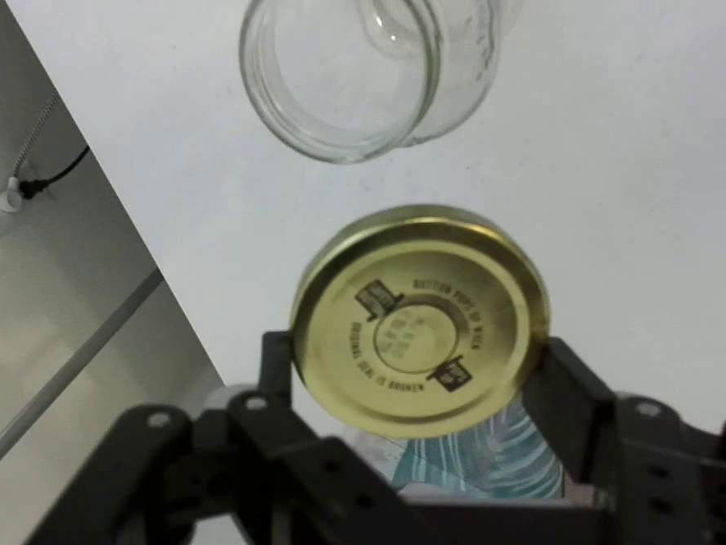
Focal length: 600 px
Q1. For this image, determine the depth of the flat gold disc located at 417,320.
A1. I'd estimate 0.152 m.

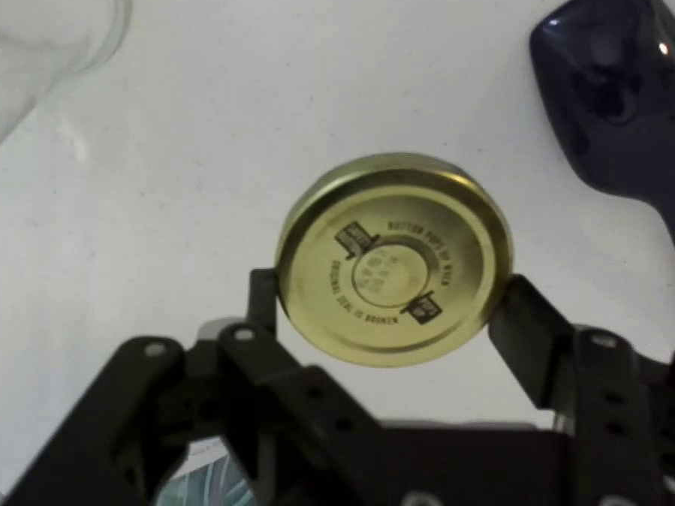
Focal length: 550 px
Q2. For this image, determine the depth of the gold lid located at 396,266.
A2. I'd estimate 0.153 m.

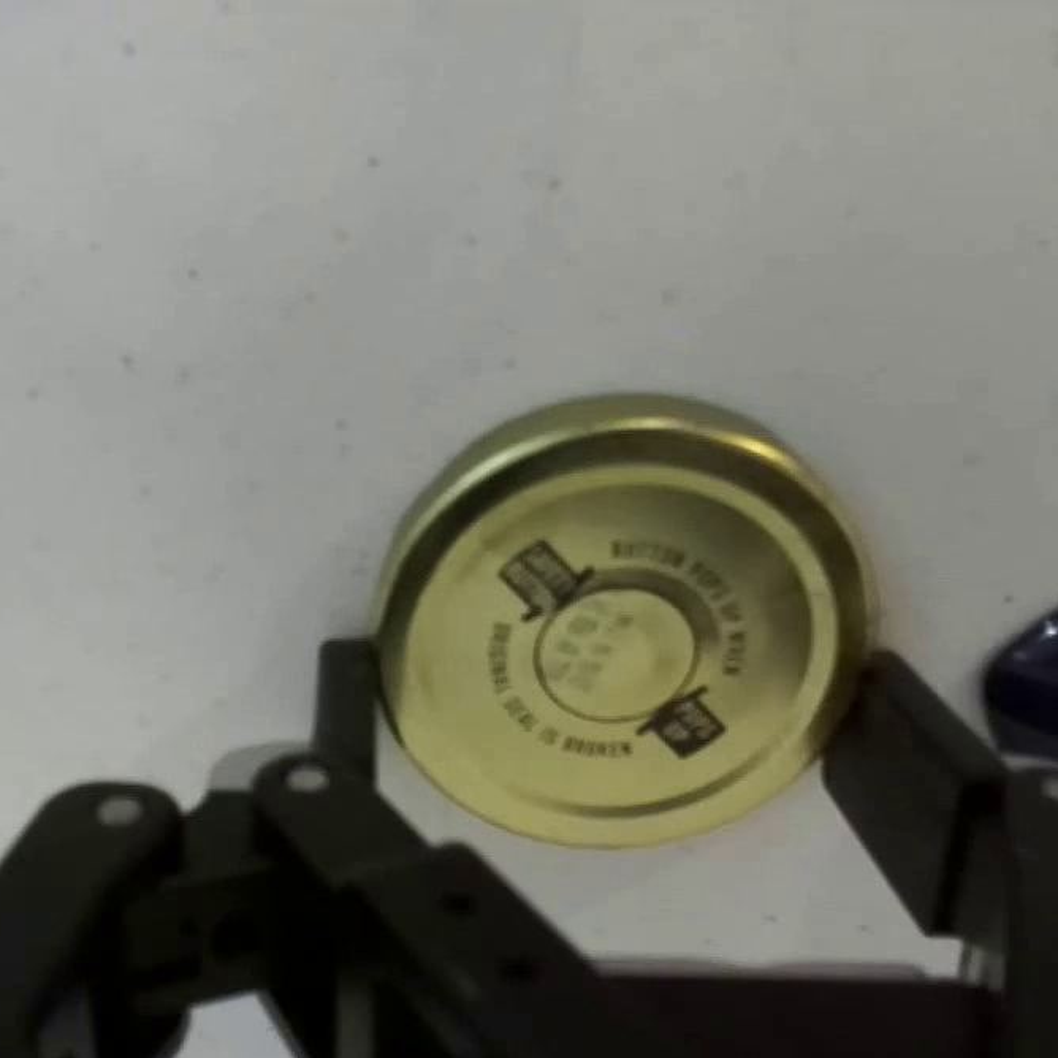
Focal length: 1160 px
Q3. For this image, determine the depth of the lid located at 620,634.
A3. I'd estimate 0.153 m.

